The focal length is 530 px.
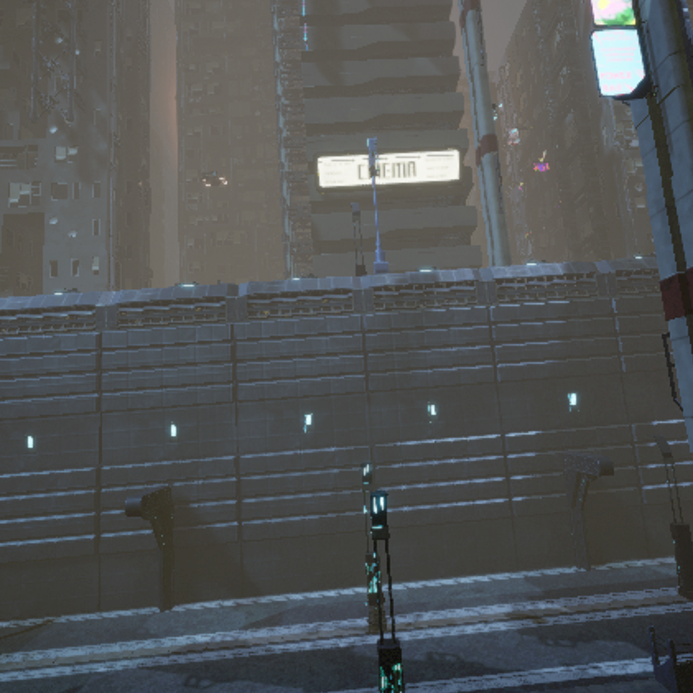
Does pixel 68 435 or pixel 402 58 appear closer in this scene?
pixel 68 435

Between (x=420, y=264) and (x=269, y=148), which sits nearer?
(x=420, y=264)

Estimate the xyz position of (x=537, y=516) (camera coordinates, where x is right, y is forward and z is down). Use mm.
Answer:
(8637, 23591, 7582)

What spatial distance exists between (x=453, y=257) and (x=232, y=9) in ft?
184

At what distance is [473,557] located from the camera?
2339cm

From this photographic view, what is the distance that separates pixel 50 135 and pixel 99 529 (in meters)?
32.0

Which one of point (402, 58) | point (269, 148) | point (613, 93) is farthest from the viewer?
point (269, 148)

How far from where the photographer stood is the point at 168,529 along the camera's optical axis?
22.8 m

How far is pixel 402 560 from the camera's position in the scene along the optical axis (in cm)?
2340

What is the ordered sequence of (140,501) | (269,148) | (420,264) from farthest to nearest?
(269,148) > (420,264) > (140,501)

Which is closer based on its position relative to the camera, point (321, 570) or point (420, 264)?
point (321, 570)

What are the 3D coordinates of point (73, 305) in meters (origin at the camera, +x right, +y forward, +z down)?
(-12.71, 25.26, -1.98)

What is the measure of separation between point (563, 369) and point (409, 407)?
24.5ft

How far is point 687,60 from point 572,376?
14709mm

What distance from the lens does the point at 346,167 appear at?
37.1 metres

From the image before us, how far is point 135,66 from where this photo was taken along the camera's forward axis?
48313mm

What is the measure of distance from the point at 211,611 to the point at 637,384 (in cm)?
2125

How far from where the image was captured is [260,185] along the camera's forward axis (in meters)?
66.6

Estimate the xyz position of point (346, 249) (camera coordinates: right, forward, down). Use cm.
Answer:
(9, 3844, -719)

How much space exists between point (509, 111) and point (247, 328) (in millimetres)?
48759

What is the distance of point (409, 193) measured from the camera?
3835 cm

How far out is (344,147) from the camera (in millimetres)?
38050

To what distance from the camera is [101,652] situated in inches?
745
